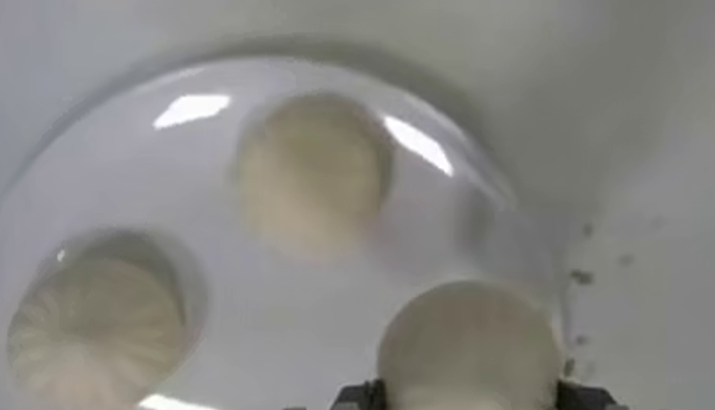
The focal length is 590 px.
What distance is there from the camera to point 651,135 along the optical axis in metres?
0.370

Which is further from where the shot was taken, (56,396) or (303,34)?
(303,34)

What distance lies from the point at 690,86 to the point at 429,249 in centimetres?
21.1

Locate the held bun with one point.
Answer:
[468, 364]

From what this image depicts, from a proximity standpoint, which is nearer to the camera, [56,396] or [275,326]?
[56,396]

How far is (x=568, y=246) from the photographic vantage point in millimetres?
361

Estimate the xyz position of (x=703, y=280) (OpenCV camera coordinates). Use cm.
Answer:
(23.1, 4.9, 36.0)

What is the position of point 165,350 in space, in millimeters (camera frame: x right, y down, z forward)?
(-101, 78, 324)

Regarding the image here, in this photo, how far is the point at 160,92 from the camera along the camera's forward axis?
35.0 centimetres

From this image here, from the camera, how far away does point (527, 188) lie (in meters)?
0.364

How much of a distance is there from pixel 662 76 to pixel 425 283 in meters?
0.211

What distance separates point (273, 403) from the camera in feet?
1.134

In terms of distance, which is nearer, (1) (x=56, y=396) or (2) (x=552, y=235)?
(1) (x=56, y=396)

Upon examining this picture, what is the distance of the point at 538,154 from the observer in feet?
1.203

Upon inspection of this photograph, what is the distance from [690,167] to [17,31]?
0.417m

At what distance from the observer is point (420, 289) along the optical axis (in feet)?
1.158

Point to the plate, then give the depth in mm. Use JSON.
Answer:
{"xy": [61, 194], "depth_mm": 341}

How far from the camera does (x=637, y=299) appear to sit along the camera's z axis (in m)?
0.358

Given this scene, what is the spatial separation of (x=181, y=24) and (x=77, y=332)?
18.4cm
